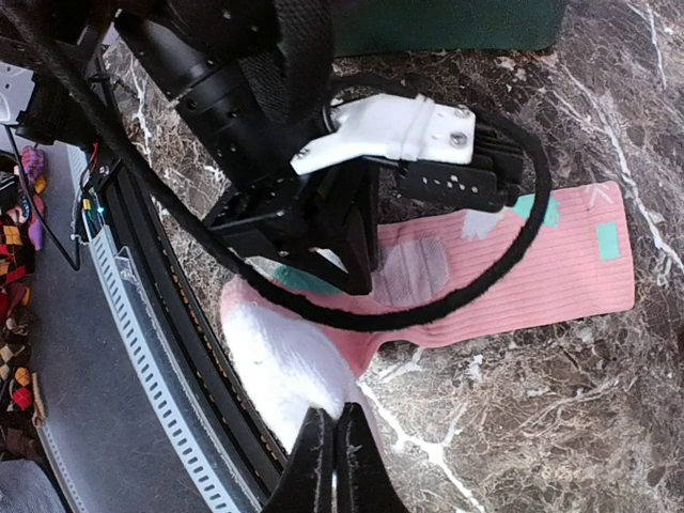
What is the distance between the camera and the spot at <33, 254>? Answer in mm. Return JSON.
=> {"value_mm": 480}
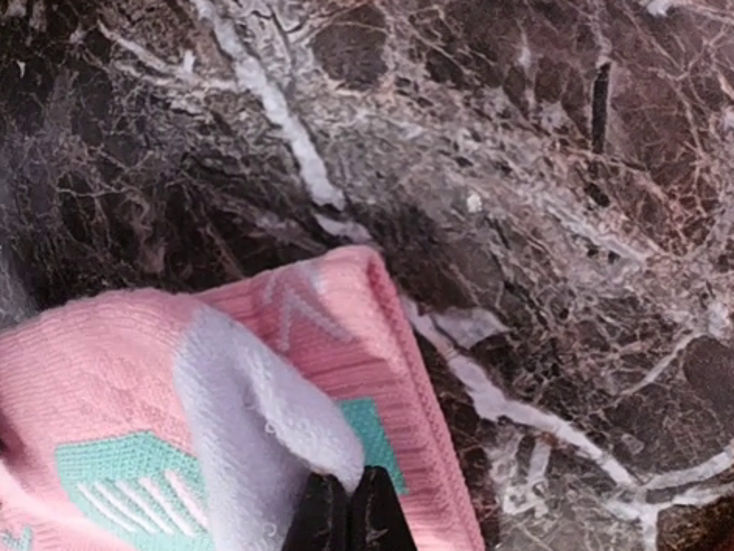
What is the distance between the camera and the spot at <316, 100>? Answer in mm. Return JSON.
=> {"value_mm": 103}
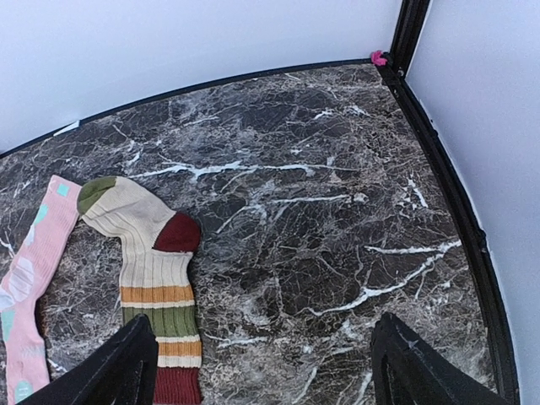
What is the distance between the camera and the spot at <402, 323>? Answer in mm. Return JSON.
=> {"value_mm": 85}
